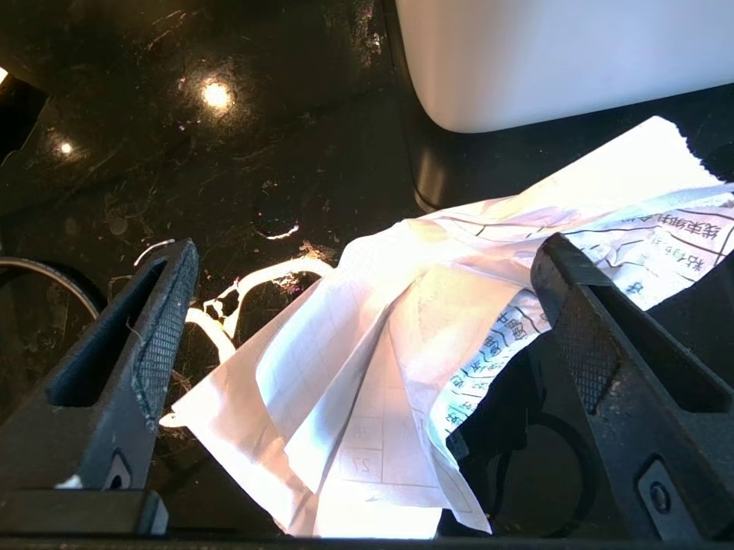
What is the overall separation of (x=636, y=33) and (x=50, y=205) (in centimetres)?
20.8

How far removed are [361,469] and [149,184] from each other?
13.6cm

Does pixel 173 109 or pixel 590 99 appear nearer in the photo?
pixel 590 99

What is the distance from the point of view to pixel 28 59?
0.20 meters

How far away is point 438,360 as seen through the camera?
116 mm

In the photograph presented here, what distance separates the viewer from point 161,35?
190mm

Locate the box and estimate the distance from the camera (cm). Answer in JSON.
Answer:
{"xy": [602, 53], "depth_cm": 11.4}

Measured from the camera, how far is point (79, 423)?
6.5 centimetres

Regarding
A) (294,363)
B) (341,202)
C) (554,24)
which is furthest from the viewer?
(341,202)

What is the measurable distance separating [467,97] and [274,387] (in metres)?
0.10

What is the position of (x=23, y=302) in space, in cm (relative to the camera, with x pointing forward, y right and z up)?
(19.0, -14.3, -1.1)

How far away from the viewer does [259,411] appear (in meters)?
0.14

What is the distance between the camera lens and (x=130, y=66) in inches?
7.49

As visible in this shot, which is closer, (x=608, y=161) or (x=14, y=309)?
(x=608, y=161)

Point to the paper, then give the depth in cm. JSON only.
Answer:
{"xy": [373, 367], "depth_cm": 12.2}

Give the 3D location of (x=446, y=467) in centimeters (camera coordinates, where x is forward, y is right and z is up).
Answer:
(11.8, 1.9, -4.6)

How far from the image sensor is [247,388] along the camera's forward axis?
0.465ft

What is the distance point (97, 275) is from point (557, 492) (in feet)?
0.60

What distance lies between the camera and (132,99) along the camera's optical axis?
0.19 meters
